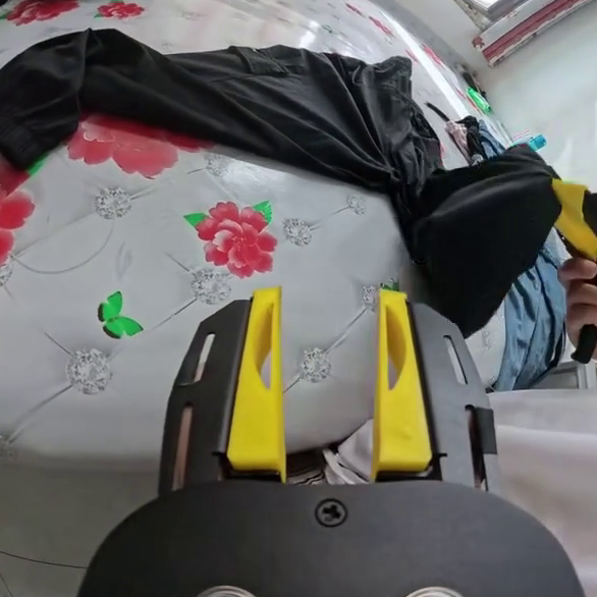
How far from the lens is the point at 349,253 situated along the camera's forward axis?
0.305 m

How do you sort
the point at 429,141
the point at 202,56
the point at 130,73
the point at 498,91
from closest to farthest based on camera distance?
the point at 130,73 → the point at 202,56 → the point at 429,141 → the point at 498,91

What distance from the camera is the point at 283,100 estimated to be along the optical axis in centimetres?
31.9

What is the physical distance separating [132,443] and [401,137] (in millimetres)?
551

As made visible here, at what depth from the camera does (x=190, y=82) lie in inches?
9.57

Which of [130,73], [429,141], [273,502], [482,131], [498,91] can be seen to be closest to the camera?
[273,502]

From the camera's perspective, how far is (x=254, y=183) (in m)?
0.268

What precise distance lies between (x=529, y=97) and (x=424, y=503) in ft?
6.548

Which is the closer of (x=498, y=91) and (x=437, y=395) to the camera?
(x=437, y=395)

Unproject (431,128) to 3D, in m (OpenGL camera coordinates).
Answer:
(0.285, 0.377, -0.520)

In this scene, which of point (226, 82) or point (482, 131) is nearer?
point (226, 82)

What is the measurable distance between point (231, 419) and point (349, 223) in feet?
0.932

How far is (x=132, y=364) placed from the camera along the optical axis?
17.4 cm

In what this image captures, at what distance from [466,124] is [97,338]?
3.222ft

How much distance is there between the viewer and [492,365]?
0.404 metres

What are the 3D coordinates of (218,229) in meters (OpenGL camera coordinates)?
(-0.069, 0.058, -0.236)

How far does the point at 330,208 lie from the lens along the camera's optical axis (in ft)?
1.017

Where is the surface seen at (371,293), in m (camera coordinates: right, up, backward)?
(0.079, 0.005, -0.303)

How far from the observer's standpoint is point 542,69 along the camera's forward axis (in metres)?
0.896

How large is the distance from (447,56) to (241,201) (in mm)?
1929

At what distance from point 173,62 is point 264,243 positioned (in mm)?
235

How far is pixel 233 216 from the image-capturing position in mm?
247

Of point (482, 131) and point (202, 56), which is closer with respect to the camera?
point (202, 56)
